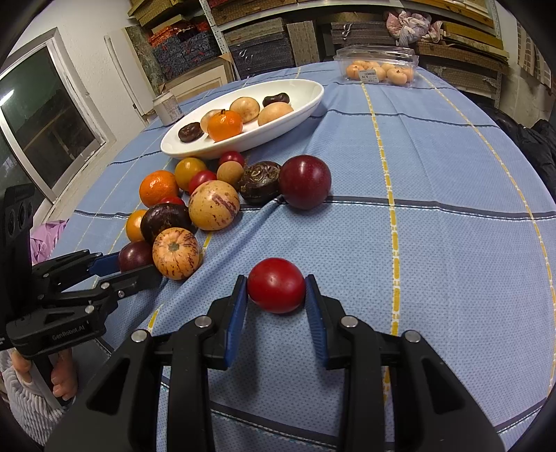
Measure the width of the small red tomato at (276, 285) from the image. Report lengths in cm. 3.1 cm.
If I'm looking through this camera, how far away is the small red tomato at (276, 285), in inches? 4.1 in.
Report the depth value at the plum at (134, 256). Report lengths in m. 0.144 m.
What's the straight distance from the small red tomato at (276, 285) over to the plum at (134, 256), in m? 0.121 m.
